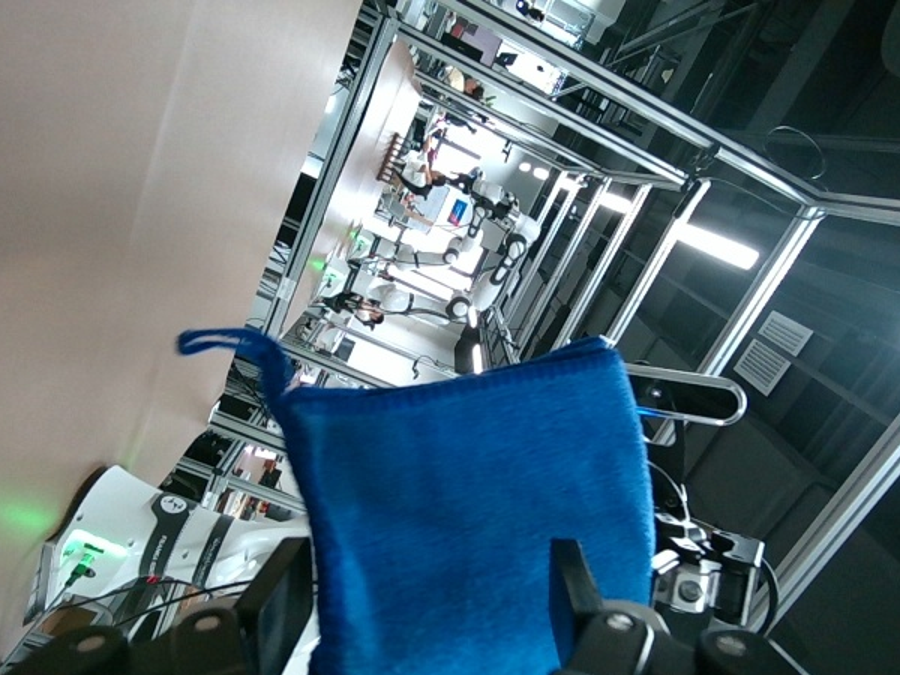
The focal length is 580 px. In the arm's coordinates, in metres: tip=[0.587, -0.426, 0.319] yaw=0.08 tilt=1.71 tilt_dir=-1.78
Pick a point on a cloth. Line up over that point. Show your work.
Cloth: pixel (477, 512)
Going straight down, the gripper lands at: (430, 586)
Gap right in the image: about 0.022 m
Gap up in the image: about -0.009 m (measured parallel to the ground, though from here the point appears above the landing spot)
Image right, in the arm's axes = (cos(yaw), sin(yaw)) = (cos(0.08), sin(0.08)) = (0.997, 0.080)
Image up, in the arm's axes = (-sin(yaw), cos(yaw)) = (-0.080, 0.997)
Move = gap right * image right + gap up * image up = 0.022 * (0.997, 0.080) + (-0.009) * (-0.080, 0.997) = (0.023, -0.007) m
Target = tip + move = (0.587, -0.426) + (0.023, -0.007) = (0.610, -0.433) m
Distance to move = sqrt(0.023^2 + (-0.007)^2) = 0.024 m
Lined up before moving (within 0.02 m)? 0.024 >= 0.02, so no
